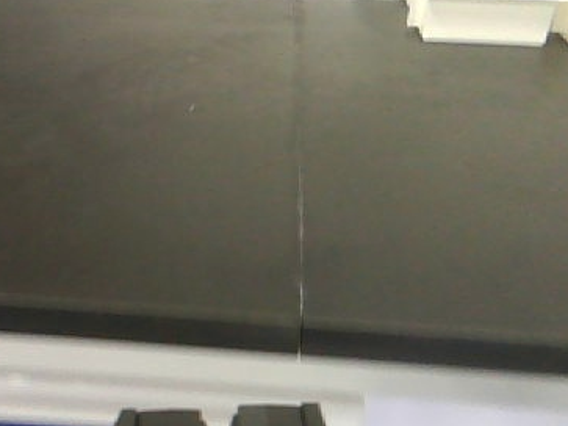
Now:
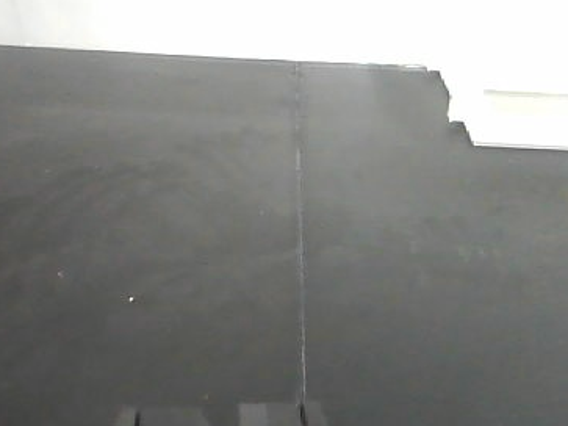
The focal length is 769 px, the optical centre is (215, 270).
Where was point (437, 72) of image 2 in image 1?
[403, 0]
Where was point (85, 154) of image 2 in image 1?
[148, 43]
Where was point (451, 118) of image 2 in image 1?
[409, 23]
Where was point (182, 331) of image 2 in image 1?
[225, 122]
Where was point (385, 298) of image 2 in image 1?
[352, 110]
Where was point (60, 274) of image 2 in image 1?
[144, 98]
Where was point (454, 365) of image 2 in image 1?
[391, 137]
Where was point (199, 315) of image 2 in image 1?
[235, 116]
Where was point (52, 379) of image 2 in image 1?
[150, 139]
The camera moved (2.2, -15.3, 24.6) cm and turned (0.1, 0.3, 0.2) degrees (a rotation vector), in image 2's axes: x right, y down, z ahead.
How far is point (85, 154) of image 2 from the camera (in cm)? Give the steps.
In image 1: (148, 43)
Lens distortion: small
With the camera's turn undone = (148, 43) rotated by (-0.1, -0.3, -0.2) degrees = (143, 45)
Disparity in y = 45 - 154 = -109 px
Pixels from centre = 45 - 270 = -225 px
Depth = (focal length * move down - pixels from centre * move ahead) / disparity = (769 * (-15.3) - (-225) * 24.6) / (-109) = (-11765.7 - (-5535)) / (-109) = -6230.7 / (-109) = 57.2 cm
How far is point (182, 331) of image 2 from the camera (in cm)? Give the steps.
In image 1: (225, 122)
Lens distortion: small
With the camera's turn undone = (225, 122) rotated by (-0.1, -0.3, -0.2) degrees = (220, 123)
Disparity in y = 123 - 331 = -208 px
Pixels from centre = 123 - 270 = -147 px
Depth = (focal length * move down - pixels from centre * move ahead) / disparity = (769 * (-15.3) - (-147) * 24.6) / (-208) = (-11765.7 - (-3616.2)) / (-208) = -8149.5 / (-208) = 39.2 cm
